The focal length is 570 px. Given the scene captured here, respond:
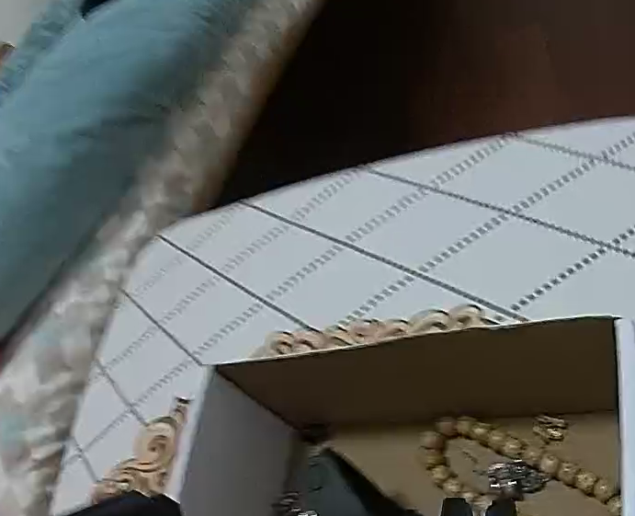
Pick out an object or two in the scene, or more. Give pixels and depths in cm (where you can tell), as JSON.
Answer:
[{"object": "beige bead bracelet", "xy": [556, 474]}, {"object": "open cardboard box", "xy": [225, 483], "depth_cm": 23.2}]

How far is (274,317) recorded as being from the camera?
13.58 inches

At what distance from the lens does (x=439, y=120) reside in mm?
1132

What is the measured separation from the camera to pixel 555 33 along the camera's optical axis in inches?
45.53

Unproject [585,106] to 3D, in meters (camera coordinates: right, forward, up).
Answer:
(0.477, 0.955, 0.304)

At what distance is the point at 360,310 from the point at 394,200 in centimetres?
8.1

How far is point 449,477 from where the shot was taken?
21.8 centimetres

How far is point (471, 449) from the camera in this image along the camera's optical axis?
8.75 inches

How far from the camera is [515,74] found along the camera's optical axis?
111.8cm

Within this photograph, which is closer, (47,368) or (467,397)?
(467,397)

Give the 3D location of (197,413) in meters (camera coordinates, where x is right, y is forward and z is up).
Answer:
(-0.053, 0.230, -0.062)

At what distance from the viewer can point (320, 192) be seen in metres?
0.40

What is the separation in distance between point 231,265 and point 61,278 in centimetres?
22.1

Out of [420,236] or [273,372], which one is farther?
[420,236]

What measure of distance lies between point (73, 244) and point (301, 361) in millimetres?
388

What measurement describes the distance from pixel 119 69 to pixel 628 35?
1021 mm

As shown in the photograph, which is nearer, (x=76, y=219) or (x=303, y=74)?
(x=76, y=219)

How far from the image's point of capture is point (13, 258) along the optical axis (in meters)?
0.47
